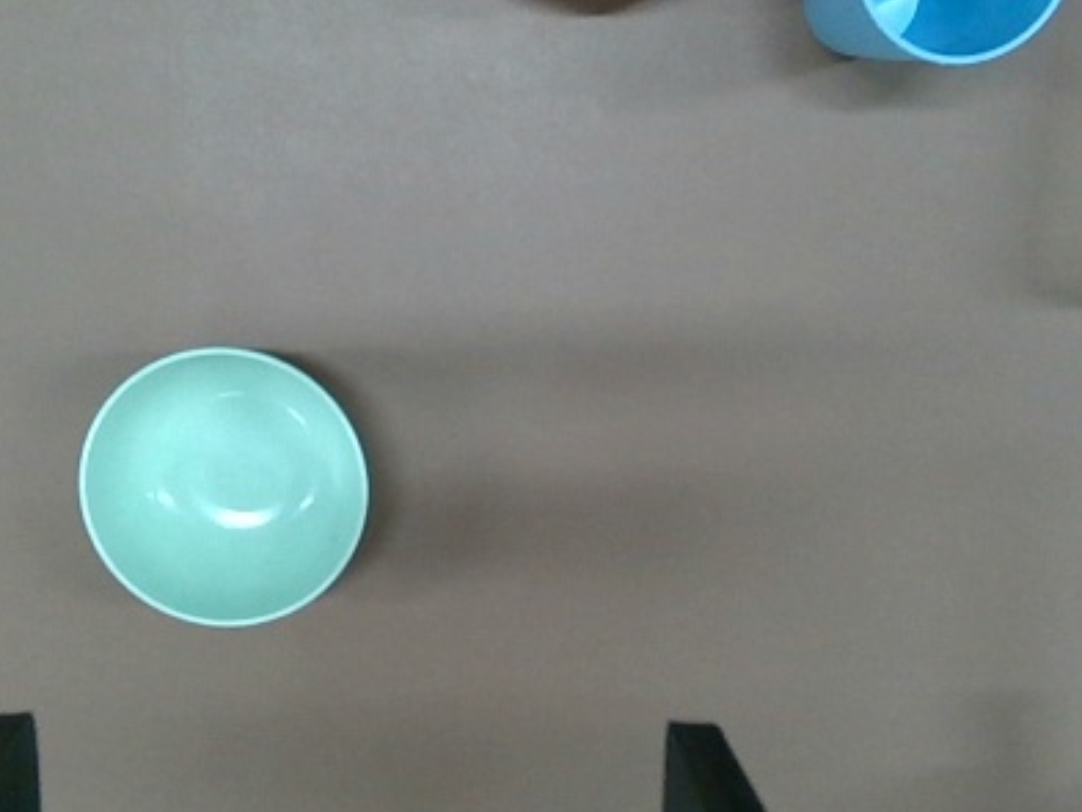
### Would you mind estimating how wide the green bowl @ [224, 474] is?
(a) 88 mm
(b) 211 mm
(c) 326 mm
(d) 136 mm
(d) 136 mm

